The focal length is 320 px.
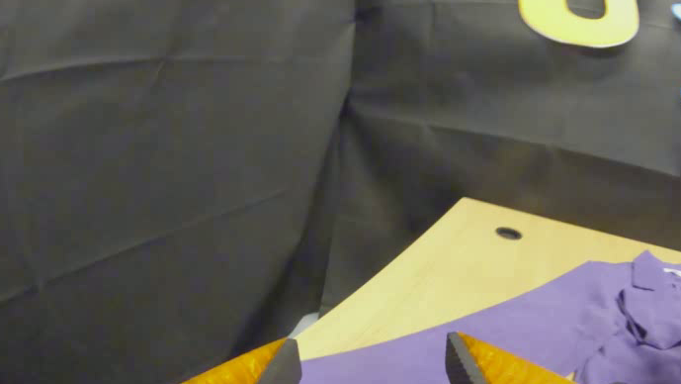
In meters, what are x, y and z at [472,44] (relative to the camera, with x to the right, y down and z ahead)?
(0.347, -0.459, 0.715)

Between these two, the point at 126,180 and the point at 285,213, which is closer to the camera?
the point at 126,180

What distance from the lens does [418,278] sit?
0.433 m

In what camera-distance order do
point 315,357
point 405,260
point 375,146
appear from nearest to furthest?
point 315,357, point 405,260, point 375,146

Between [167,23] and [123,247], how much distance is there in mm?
535

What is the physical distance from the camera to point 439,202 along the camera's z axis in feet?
2.916

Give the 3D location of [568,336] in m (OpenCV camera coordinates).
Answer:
(0.281, 0.206, 0.279)

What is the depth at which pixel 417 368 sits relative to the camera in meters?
0.269

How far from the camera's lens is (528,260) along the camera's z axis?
0.468 metres

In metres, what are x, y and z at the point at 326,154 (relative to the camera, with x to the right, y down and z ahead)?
(-0.045, -0.134, 0.999)

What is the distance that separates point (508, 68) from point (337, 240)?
88.1 cm

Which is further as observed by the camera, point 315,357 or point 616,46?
point 616,46

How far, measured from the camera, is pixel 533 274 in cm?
42.6

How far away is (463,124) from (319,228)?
0.581 m

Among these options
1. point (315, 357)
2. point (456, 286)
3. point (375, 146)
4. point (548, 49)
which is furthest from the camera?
point (375, 146)

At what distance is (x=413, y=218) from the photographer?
3.158 feet

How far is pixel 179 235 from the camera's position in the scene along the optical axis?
63.9cm

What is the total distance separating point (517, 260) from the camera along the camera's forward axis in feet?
1.546

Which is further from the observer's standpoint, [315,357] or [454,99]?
[454,99]

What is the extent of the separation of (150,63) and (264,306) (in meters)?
0.788

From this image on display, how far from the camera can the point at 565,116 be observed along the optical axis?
59.4 centimetres

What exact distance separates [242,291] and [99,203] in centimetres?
47.0

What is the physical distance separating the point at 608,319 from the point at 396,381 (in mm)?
301
